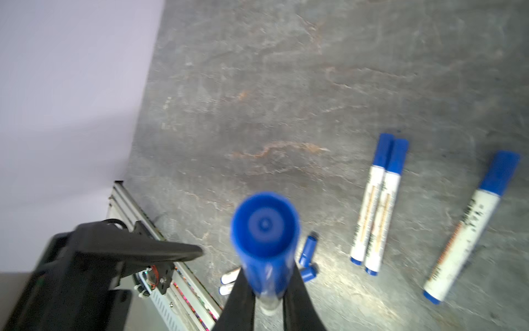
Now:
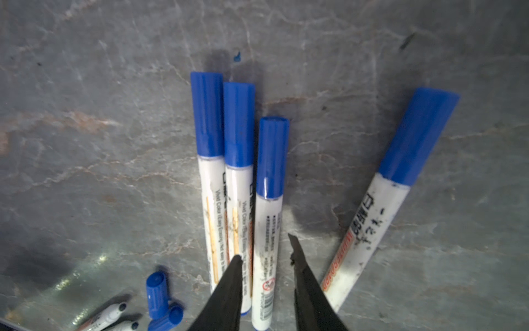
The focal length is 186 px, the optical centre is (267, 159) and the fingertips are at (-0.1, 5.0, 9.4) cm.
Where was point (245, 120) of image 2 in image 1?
[402, 153]
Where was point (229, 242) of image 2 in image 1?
[377, 214]
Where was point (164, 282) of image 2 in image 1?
[316, 243]
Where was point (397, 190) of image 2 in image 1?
[491, 196]
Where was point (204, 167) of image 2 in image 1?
[375, 171]
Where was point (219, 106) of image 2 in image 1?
[390, 146]
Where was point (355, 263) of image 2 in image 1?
[463, 240]
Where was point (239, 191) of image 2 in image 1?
[393, 185]
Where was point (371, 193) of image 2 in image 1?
[474, 198]
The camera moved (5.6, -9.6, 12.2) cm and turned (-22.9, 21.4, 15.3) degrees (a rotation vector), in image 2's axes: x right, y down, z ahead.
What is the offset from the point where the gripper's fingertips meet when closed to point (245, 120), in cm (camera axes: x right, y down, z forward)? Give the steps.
Same point in image 1: (402, 153)
Lens distortion: small
Corrected for the turn = (402, 153) rotated by (22.9, -21.4, -15.3) degrees = (310, 55)
Shift in x = 310 - 245 = 65 px
Pixels from centre = 310 - 267 = 43 px
Depth = (focal length * move right - pixels from centre * move ahead) / shift = (186 * 5.6 - 43 * 12.2) / 65 = (1041.6 - 524.6) / 65 = 517 / 65 = 8.0 cm
Right of the camera = (x - centre x) * depth / focal length = (245 - 267) * 8.0 / 186 = -0.9 cm
Down from the camera = (y - centre y) * depth / focal length = (120 - 159) * 8.0 / 186 = -1.7 cm
Offset = (right, down, depth) - fingertips = (-0.9, -1.7, 8.0) - (-0.1, 5.0, 9.4) = (-0.8, -6.7, -1.4) cm
Between the fingers? no
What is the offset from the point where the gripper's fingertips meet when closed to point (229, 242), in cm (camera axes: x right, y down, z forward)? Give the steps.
Same point in image 1: (377, 214)
Lens distortion: small
Corrected for the turn = (377, 214) rotated by (22.9, -21.4, -15.3) degrees = (296, 118)
Shift in y = 118 - 242 = -124 px
Pixels from centre = 118 - 159 = -41 px
Depth = (focal length * move down - pixels from centre * move ahead) / shift = (186 * (-9.6) - (-41) * 12.2) / (-124) = (-1785.6 - (-500.2)) / (-124) = -1285.4 / (-124) = 10.4 cm
Right of the camera ~ -2.1 cm
Down from the camera ~ 4.3 cm
Offset = (right, down, depth) - fingertips = (-2.1, 4.3, 10.4) - (-0.1, 5.0, 9.4) = (-2.0, -0.7, 1.0) cm
Between the fingers? maybe
